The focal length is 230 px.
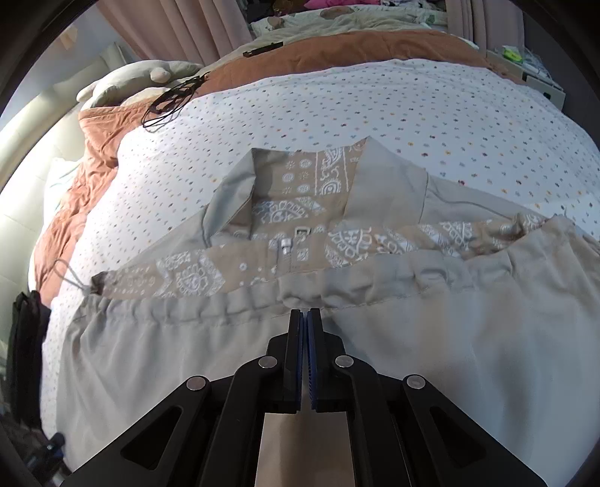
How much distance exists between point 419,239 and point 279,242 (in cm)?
9.4

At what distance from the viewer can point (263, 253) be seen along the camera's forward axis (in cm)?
15.8

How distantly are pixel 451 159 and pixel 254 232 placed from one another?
0.688ft

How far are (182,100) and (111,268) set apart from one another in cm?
48.7

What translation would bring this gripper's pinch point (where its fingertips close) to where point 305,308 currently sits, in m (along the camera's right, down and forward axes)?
(0.000, -0.007, 0.004)

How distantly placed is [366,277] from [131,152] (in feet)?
2.286

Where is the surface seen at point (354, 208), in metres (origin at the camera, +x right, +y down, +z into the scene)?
(0.038, -0.037, 0.168)

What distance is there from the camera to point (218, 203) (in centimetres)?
19.3

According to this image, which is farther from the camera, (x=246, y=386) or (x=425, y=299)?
(x=425, y=299)

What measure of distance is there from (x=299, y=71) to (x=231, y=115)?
0.616 ft

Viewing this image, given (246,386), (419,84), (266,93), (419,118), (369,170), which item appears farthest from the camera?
(266,93)

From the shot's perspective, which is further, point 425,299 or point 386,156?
point 386,156

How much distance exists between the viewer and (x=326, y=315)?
129mm

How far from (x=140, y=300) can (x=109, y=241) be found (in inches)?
9.99

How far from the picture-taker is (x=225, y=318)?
0.470 feet

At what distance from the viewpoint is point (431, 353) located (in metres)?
0.099

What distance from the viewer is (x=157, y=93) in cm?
55.1

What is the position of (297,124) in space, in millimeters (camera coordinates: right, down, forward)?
(-7, -186, 285)

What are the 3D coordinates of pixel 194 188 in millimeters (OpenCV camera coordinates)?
(-150, -96, 284)

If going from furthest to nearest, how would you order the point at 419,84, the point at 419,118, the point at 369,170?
the point at 419,84, the point at 419,118, the point at 369,170

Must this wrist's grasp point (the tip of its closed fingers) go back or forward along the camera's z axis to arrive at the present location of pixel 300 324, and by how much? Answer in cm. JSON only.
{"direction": "back", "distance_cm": 2.1}

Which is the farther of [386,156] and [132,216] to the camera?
[132,216]

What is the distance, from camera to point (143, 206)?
12.52 inches

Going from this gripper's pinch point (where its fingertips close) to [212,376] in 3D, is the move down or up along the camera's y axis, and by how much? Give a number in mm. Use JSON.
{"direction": "down", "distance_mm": 37}

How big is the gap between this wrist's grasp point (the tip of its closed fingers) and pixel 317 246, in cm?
5.1

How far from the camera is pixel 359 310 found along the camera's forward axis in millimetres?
125

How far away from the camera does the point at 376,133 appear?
0.762ft
